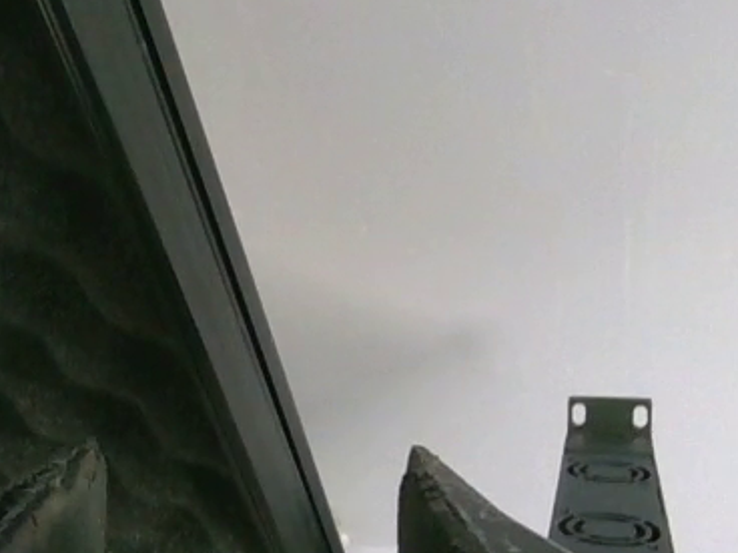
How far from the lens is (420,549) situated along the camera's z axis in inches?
4.63

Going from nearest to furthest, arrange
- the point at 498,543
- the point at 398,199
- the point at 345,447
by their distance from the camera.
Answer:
the point at 498,543 < the point at 398,199 < the point at 345,447

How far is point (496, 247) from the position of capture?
0.475 m

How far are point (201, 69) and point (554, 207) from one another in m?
0.183

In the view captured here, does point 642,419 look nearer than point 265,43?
No

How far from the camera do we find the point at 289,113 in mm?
422

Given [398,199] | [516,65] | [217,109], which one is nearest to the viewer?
[516,65]

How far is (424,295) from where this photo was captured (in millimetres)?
528

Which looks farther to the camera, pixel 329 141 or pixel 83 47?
pixel 329 141

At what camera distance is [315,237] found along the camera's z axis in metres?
0.500

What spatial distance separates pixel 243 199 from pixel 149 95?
0.367m

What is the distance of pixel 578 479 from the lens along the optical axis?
1.267 feet

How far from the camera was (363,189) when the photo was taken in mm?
455

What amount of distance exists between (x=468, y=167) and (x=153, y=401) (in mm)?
293

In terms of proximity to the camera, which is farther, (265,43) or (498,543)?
(265,43)

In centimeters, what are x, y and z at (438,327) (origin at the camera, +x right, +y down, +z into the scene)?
(4.2, 3.3, 55.3)

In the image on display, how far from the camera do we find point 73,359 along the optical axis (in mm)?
158

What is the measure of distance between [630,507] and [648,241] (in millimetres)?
153

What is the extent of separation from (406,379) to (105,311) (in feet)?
1.587

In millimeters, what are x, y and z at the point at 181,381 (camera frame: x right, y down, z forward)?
(-34, 19, 151)

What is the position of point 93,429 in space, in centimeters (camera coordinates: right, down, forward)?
(-5.6, 3.1, 16.9)

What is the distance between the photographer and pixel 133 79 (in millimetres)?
116

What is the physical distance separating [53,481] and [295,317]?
0.465m
